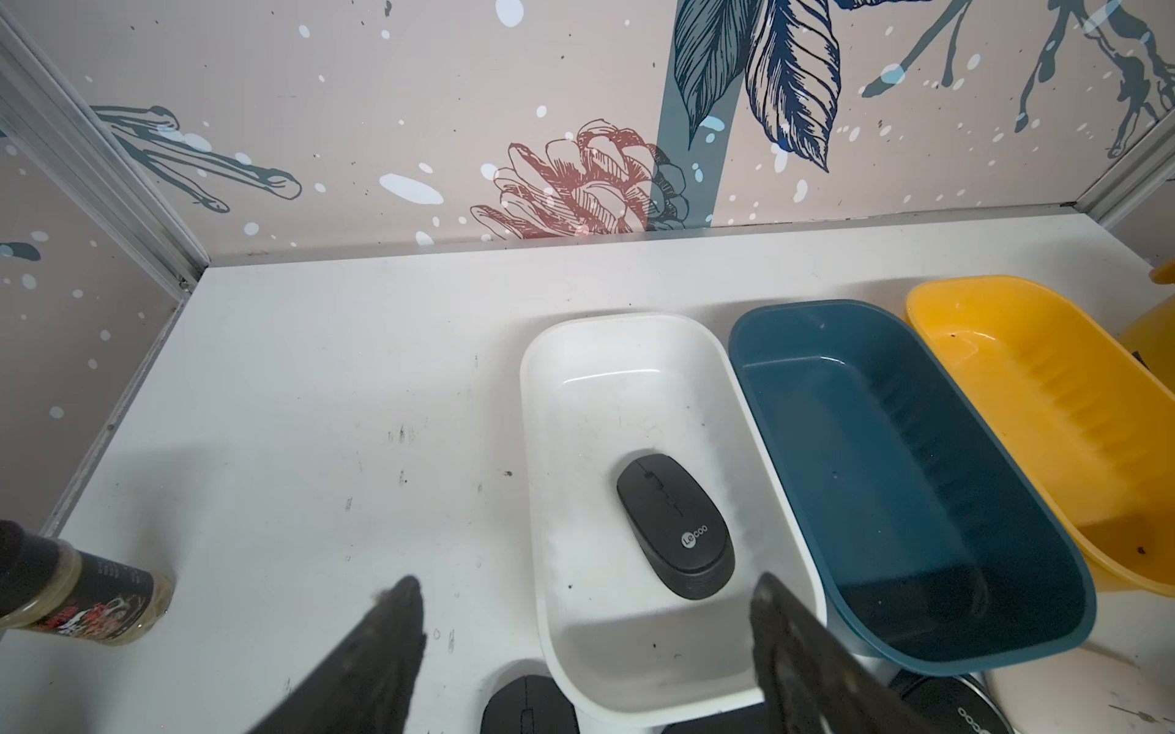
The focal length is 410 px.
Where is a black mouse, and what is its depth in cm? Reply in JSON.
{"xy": [679, 526], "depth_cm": 28.2}
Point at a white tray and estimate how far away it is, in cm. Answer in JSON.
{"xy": [630, 386], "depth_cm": 37.9}
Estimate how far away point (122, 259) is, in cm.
42.4
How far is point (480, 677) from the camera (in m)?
0.258
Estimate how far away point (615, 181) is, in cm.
49.3
